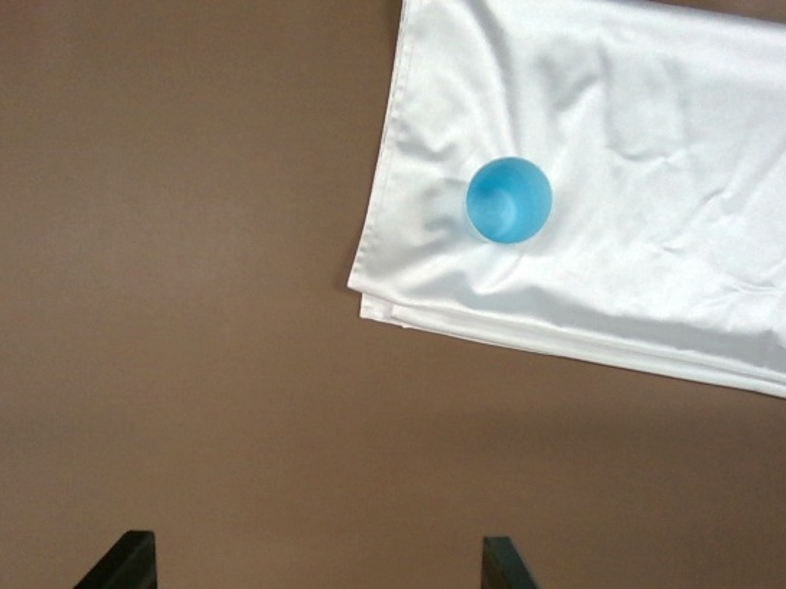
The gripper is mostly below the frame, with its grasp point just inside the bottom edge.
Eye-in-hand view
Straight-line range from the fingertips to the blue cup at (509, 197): 40.8 cm.
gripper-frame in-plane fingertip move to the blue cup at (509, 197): Right by 14.6 cm and up by 16.8 cm.
